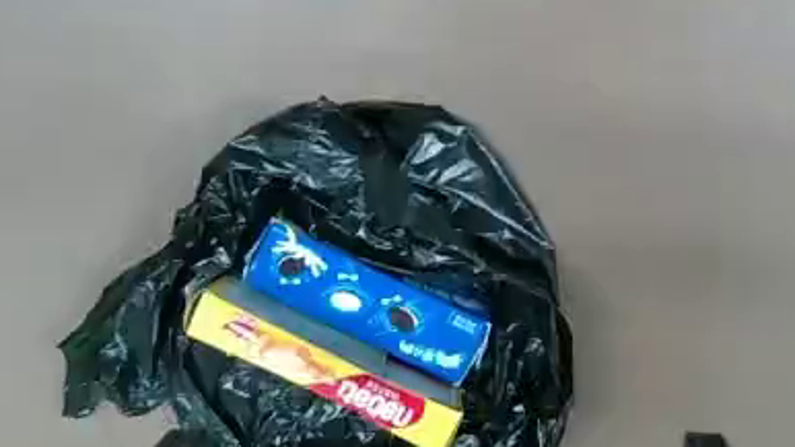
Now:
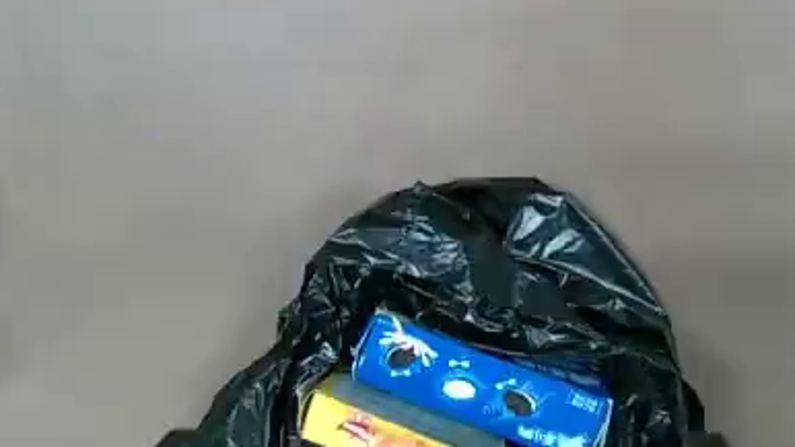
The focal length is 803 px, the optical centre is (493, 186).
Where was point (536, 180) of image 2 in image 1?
[440, 108]
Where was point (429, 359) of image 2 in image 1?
[319, 270]
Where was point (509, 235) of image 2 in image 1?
[408, 159]
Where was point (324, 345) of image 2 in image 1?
[219, 249]
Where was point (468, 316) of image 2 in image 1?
[360, 232]
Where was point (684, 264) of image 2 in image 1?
[574, 204]
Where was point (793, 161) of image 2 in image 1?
[686, 117]
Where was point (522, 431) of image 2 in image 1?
[402, 346]
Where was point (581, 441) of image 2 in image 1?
[458, 360]
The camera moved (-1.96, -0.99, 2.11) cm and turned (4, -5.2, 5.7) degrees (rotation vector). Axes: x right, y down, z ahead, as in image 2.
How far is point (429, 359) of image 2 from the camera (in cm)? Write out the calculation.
Same point in image 1: (319, 270)
Lens distortion: small
With the camera's turn undone = (319, 270) rotated by (-4, 5.2, -5.7) degrees = (404, 339)
Parallax in x = 404 − 429 = -25 px
Pixels from centre = 404 − 493 = -89 px
Depth = (focal length × move right − pixels from centre × move ahead) / parallax = (803 × (-1.96) − (-89) × 2.11) / (-25) = (-1573.88 − (-187.79)) / (-25) = -1386.09 / (-25) = 55.4 cm
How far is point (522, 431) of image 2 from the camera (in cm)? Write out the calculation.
Same point in image 1: (402, 346)
Lens distortion: small
With the camera's turn undone = (402, 346) rotated by (-4, 5.2, -5.7) degrees = (494, 409)
Parallax in x = 494 − 522 = -28 px
Pixels from centre = 494 − 493 = 1 px
Depth = (focal length × move right − pixels from centre × move ahead) / parallax = (803 × (-1.96) − 1 × 2.11) / (-28) = (-1573.88 − 2.11) / (-28) = -1575.99 / (-28) = 56.3 cm
